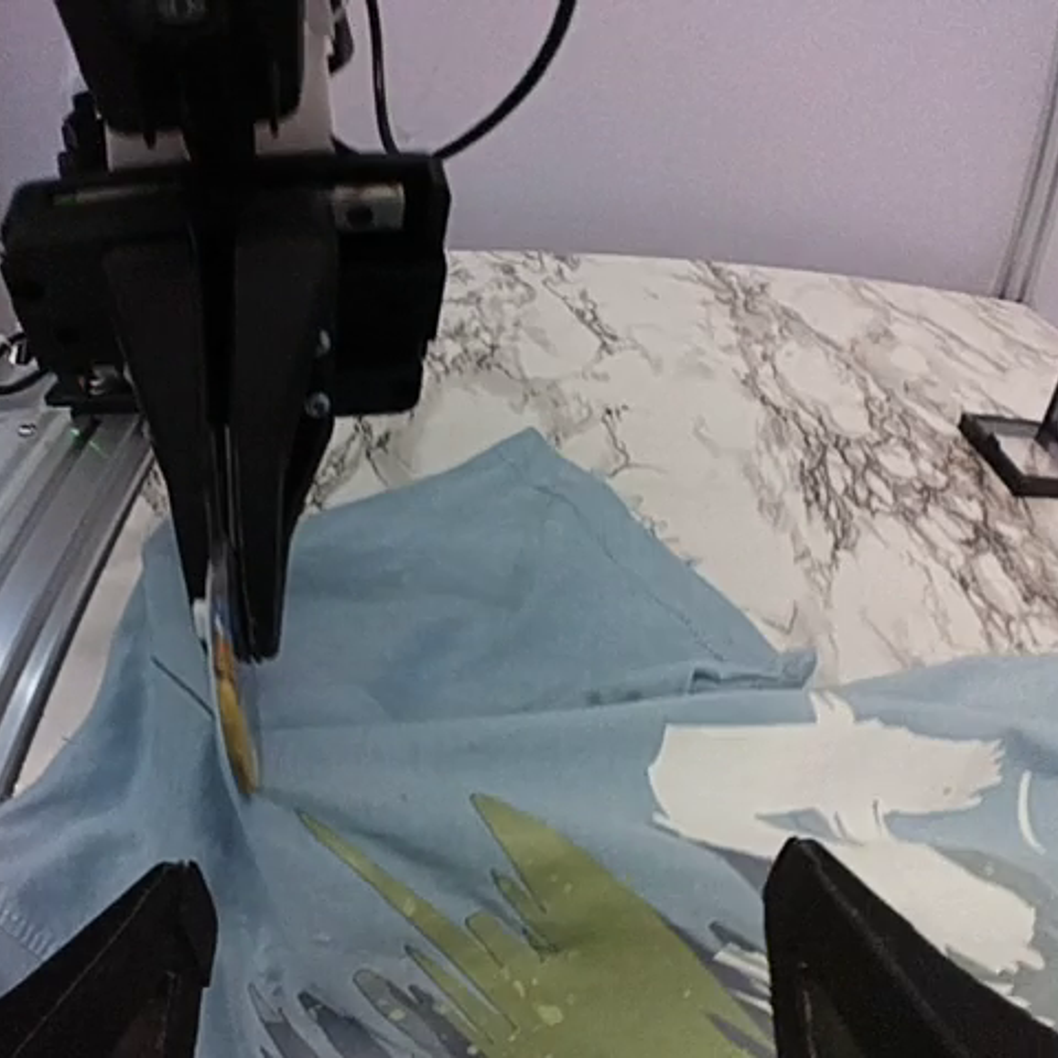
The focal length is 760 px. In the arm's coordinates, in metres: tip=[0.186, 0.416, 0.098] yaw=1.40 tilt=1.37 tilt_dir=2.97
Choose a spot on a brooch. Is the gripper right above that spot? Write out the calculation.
Brooch: pixel (232, 710)
Going straight down, the gripper lands at: (461, 1038)
Error right in the picture ~ -0.037 m
Error up in the picture ~ 0.027 m
Picture right, in the arm's axes = (cos(yaw), sin(yaw)) = (cos(1.40), sin(1.40)) = (0.170, 0.985)
Picture up, in the arm's axes = (-sin(yaw), cos(yaw)) = (-0.985, 0.170)
Move = error right * picture right + error up * picture up = -0.037 * (0.170, 0.985) + 0.027 * (-0.985, 0.170) = (-0.033, -0.032) m
Target = tip + move = (0.186, 0.416) + (-0.033, -0.032) = (0.153, 0.384) m
Length of the move = sqrt((-0.033)**2 + (-0.032)**2) = 0.046 m
Lined up (within 0.02 m)? 0.046 >= 0.02, so no
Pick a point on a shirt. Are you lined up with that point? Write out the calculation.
Shirt: pixel (486, 640)
Going straight down, the gripper lands at: (461, 1038)
Error right in the picture ~ 0.008 m
Error up in the picture ~ 0.130 m
Picture right, in the arm's axes = (cos(yaw), sin(yaw)) = (cos(1.40), sin(1.40)) = (0.170, 0.985)
Picture up, in the arm's axes = (-sin(yaw), cos(yaw)) = (-0.985, 0.170)
Move = error right * picture right + error up * picture up = 0.008 * (0.170, 0.985) + 0.130 * (-0.985, 0.170) = (-0.127, 0.030) m
Target = tip + move = (0.186, 0.416) + (-0.127, 0.030) = (0.059, 0.446) m
Length of the move = sqrt((-0.127)**2 + 0.030**2) = 0.130 m
Lined up (within 0.02 m)? 0.130 >= 0.02, so no
